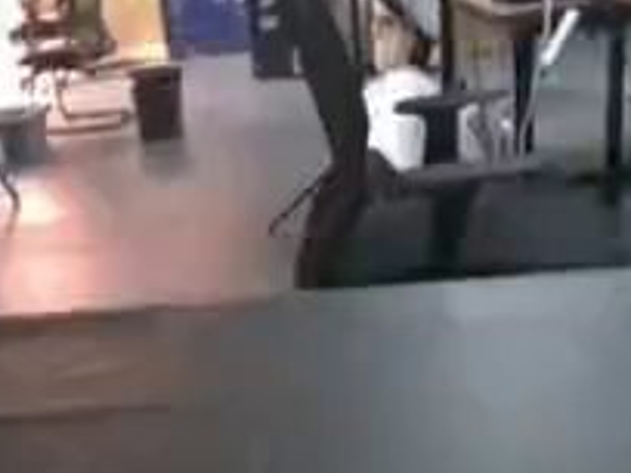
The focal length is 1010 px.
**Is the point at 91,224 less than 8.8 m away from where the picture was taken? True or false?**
true

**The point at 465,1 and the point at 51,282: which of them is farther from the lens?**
the point at 51,282

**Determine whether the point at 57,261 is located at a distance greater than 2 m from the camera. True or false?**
true

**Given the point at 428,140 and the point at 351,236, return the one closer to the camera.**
the point at 351,236

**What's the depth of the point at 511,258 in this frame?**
about 1.70 m

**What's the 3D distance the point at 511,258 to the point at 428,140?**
about 0.40 m

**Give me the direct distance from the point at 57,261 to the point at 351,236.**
about 2.18 m

